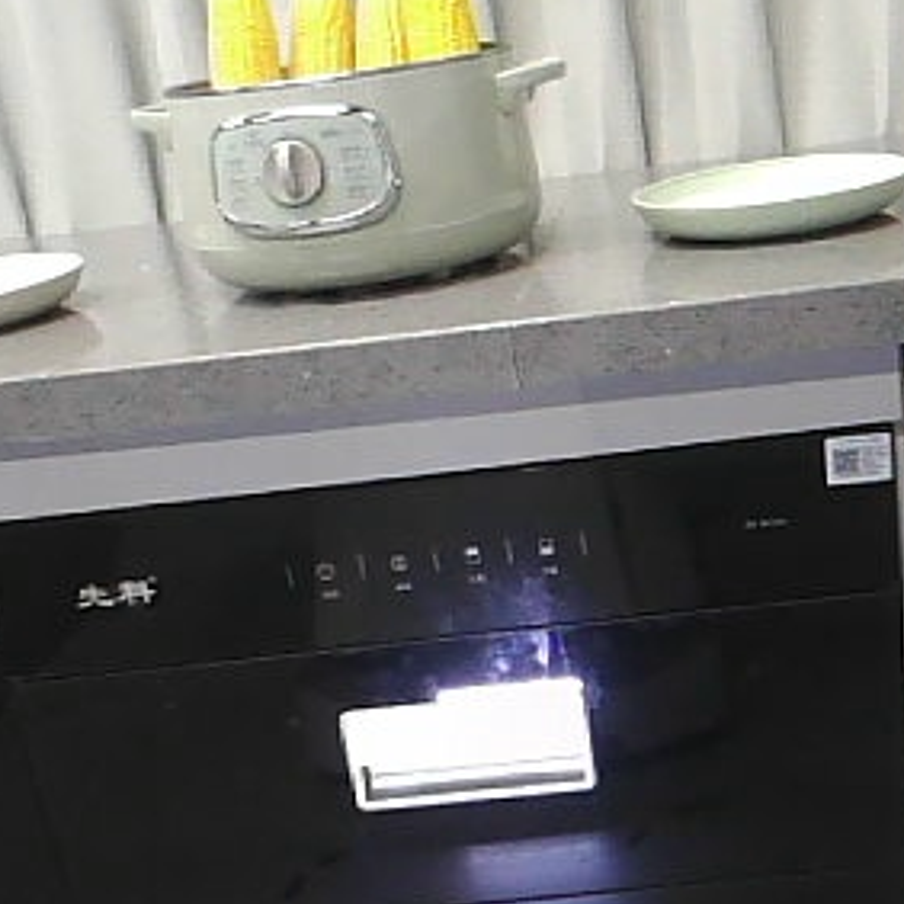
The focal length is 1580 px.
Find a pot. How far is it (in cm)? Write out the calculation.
Location: (399, 171)
Edges: (171, 197), (534, 153)
Size in the image = √((534 - 171)² + (197 - 153)²) = 366 px
Physical size ≈ 25.6 cm
Depth = focal length · physical size / size in the image = 1580 · 25.6 / 366 = 110.5 cm
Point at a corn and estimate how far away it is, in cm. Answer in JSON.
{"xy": [242, 14], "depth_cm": 109.5}
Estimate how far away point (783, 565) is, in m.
1.029
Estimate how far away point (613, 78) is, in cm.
148.8
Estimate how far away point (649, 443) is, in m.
0.982
